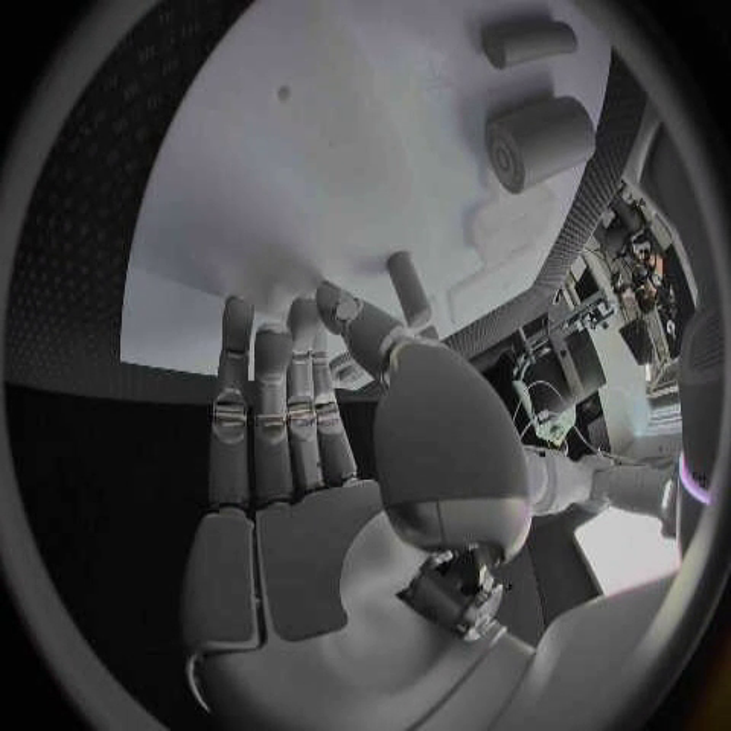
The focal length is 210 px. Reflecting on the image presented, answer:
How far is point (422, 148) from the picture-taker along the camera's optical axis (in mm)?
71

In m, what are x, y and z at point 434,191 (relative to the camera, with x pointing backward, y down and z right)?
(-0.093, -0.077, 0.041)

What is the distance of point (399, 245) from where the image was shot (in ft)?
0.39

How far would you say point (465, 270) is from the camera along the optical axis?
178 millimetres

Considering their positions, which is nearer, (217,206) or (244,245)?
(217,206)

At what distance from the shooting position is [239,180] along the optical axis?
0.188ft

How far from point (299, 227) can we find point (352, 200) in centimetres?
2.7

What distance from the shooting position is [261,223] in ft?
0.25

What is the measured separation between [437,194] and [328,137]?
6.9cm

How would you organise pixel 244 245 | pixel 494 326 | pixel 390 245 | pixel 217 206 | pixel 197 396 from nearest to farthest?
pixel 217 206 < pixel 244 245 < pixel 390 245 < pixel 197 396 < pixel 494 326

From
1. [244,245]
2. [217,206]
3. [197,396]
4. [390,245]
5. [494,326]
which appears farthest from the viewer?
[494,326]

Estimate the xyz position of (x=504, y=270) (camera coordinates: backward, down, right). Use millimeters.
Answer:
(-196, -89, 170)

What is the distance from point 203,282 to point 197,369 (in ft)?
0.36

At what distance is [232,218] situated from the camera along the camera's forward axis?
0.07 metres

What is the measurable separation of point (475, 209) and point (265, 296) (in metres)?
0.15

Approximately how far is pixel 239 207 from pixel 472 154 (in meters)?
0.12

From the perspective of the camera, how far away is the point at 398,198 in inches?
3.55

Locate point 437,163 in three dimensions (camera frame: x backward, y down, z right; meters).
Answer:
(-0.079, -0.080, 0.039)

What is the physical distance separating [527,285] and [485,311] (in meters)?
0.09

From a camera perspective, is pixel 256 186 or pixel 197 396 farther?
pixel 197 396

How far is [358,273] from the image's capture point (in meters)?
0.12

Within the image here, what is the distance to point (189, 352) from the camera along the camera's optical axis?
0.13 m

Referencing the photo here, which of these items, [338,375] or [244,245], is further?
[338,375]
